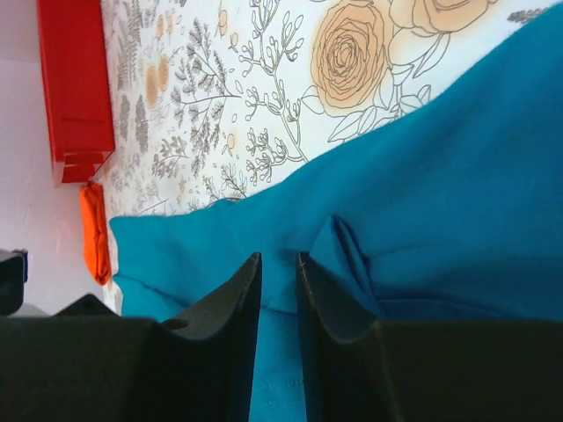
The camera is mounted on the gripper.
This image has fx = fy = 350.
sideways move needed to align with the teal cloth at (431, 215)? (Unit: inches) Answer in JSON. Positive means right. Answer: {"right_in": 1.7}
